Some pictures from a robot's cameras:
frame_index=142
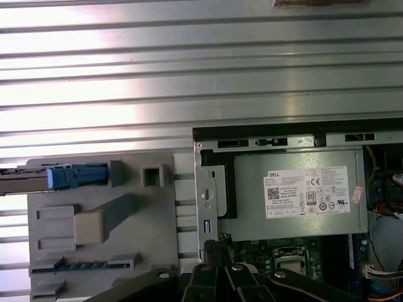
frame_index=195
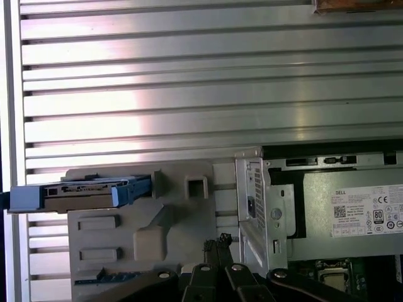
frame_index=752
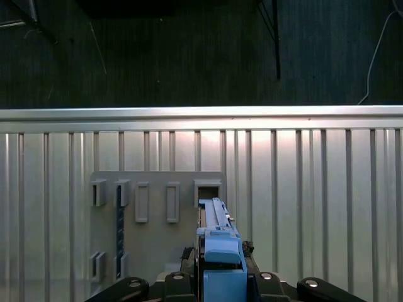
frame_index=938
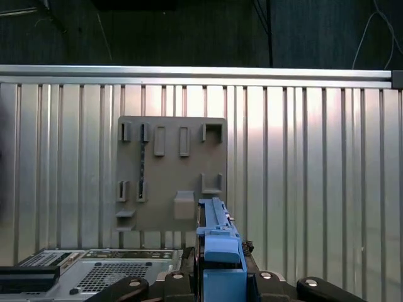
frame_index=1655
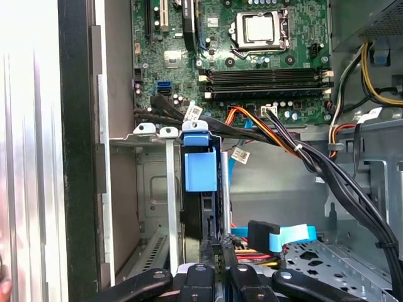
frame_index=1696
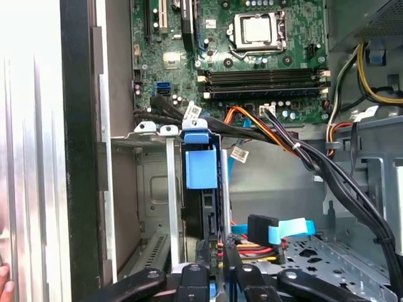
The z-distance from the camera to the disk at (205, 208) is 18 cm.
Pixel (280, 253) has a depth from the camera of 17 cm.
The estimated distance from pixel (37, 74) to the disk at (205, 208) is 31 cm.
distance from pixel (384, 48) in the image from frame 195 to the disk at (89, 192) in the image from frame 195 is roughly 46 cm
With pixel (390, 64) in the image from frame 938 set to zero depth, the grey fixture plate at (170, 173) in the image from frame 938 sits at -89 cm.
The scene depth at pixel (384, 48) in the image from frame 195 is 38 cm.
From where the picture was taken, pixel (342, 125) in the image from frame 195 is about 38 cm away.
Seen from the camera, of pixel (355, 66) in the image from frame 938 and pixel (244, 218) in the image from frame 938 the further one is pixel (355, 66) in the image from frame 938.
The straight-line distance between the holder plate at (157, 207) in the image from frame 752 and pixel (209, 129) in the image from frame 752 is 14 cm.
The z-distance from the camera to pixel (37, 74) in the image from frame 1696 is 33 cm.
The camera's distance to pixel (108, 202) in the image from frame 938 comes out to 47 cm.
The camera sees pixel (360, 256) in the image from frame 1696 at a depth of 26 cm.
